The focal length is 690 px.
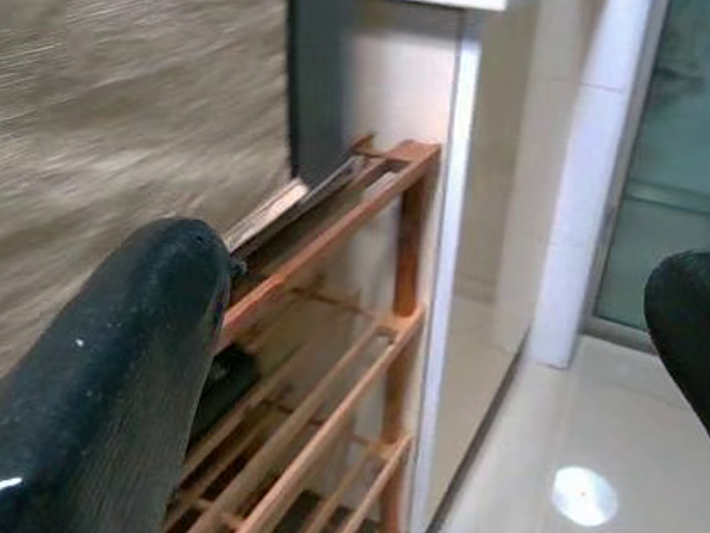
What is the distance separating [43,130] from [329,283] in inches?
18.60

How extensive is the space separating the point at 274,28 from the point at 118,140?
118 mm

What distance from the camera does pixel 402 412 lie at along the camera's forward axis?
29.67 inches

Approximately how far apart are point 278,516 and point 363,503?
0.231m

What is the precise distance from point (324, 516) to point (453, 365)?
0.710 ft

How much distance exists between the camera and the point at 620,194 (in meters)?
1.041

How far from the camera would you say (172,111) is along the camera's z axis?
303 mm

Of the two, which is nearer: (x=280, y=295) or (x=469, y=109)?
(x=280, y=295)

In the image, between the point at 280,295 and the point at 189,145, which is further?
the point at 280,295

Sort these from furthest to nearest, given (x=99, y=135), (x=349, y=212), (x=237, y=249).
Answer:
(x=349, y=212) > (x=237, y=249) > (x=99, y=135)

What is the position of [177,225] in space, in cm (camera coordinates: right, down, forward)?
(-2.3, -0.5, 9.0)

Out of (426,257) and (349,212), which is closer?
(349,212)

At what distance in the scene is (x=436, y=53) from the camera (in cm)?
54.1

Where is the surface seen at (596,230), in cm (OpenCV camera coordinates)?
(37.2, -5.6, 102.1)

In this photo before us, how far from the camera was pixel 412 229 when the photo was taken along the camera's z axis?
0.616 metres

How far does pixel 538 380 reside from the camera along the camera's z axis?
1128 mm

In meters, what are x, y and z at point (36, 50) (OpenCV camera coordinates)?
(-0.111, -0.076, 0.237)

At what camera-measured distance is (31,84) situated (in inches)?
9.43

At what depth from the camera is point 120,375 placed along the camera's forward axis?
6.6 centimetres

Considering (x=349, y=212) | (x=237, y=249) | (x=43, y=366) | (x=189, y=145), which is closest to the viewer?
(x=43, y=366)

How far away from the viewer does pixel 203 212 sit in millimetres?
339

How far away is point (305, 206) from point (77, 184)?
0.195 meters

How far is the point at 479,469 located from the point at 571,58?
0.594m
